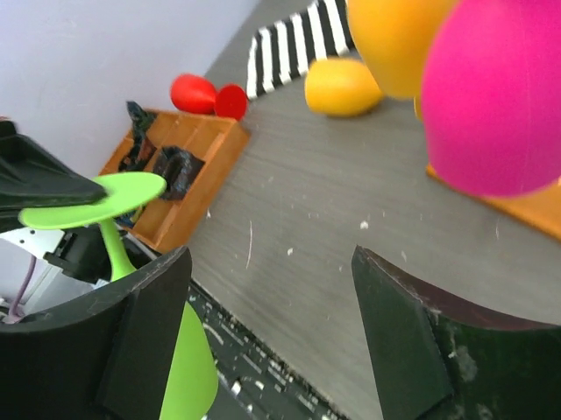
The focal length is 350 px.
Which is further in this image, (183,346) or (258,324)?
(258,324)

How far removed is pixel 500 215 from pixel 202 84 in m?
0.58

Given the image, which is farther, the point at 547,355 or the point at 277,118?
the point at 277,118

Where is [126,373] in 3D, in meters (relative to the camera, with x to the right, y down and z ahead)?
(-0.038, 0.041, 0.088)

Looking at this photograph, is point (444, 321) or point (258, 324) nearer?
point (444, 321)

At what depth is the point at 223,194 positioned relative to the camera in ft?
1.97

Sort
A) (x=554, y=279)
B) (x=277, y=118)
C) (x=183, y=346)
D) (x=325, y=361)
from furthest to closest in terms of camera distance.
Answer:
(x=277, y=118) → (x=325, y=361) → (x=554, y=279) → (x=183, y=346)

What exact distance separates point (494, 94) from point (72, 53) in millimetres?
797

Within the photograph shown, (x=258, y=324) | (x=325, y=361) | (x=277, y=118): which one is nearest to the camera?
(x=325, y=361)

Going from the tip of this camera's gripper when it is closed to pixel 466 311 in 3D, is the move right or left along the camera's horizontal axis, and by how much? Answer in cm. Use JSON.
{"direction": "right", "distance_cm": 4.5}

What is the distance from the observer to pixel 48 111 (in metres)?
0.70

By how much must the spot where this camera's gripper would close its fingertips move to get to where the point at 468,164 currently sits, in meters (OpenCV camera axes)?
(0.106, -0.045, 0.036)

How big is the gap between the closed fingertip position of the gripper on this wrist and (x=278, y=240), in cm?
34.4

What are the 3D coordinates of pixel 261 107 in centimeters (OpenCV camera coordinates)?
(-2.7, -20.5, 66.0)

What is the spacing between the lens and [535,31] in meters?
0.13

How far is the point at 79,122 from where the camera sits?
745mm

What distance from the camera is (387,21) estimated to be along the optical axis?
232 millimetres

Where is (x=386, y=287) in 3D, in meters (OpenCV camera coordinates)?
(0.034, 0.023, 0.106)

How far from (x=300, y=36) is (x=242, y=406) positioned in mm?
658

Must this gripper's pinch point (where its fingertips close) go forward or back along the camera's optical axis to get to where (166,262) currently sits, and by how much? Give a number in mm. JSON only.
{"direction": "back", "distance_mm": 27}

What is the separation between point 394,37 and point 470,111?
0.359 feet

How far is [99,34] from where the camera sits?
0.71 m

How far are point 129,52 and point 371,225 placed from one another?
26.48 inches

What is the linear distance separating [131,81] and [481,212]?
0.76 m

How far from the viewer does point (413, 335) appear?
8.6cm

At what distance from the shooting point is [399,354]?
9.6cm

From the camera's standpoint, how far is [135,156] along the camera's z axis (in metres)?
0.72
